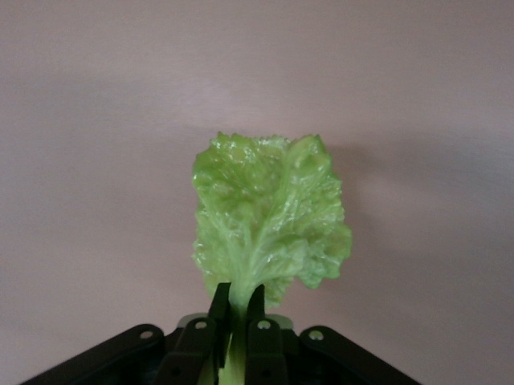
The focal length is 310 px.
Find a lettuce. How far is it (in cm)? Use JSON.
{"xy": [270, 212], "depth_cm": 15.4}
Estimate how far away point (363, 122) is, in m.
0.218
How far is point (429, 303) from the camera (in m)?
0.237
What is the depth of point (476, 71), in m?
0.199
